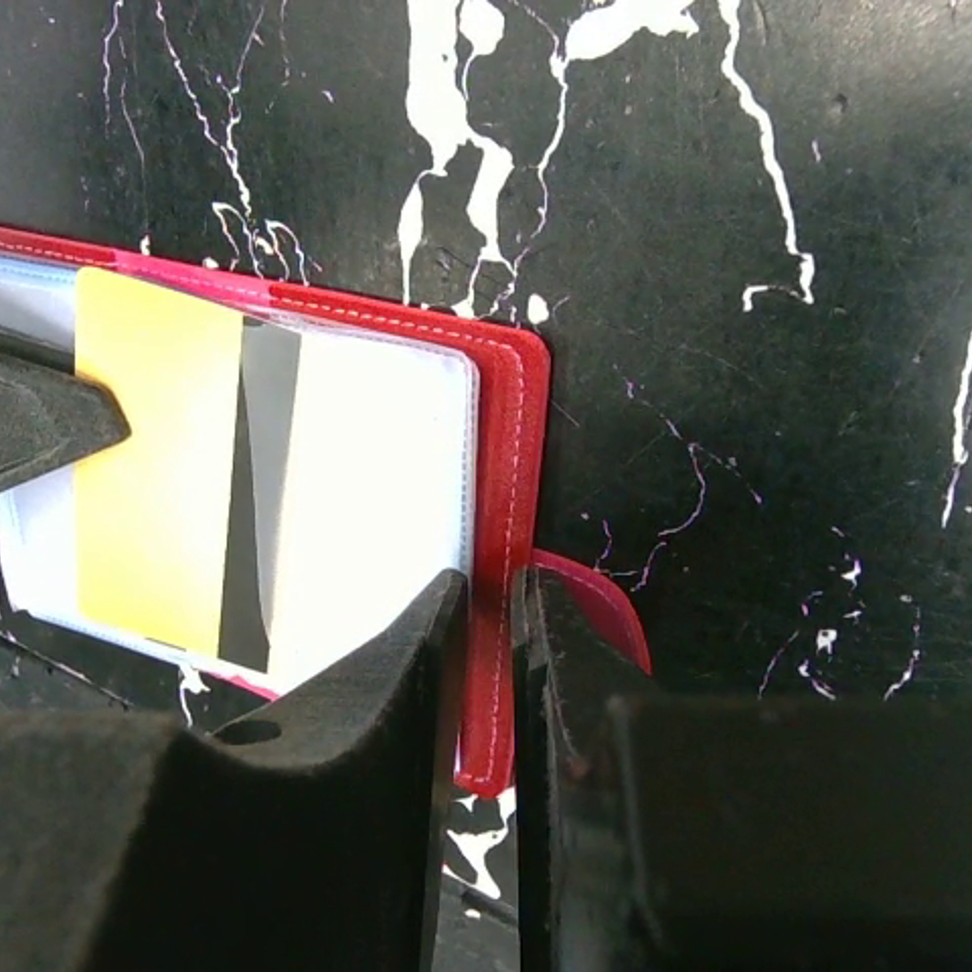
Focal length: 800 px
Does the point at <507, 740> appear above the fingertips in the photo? no
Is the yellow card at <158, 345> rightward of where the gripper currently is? no
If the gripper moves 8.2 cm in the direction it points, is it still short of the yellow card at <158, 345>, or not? no
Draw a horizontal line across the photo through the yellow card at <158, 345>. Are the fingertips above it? no
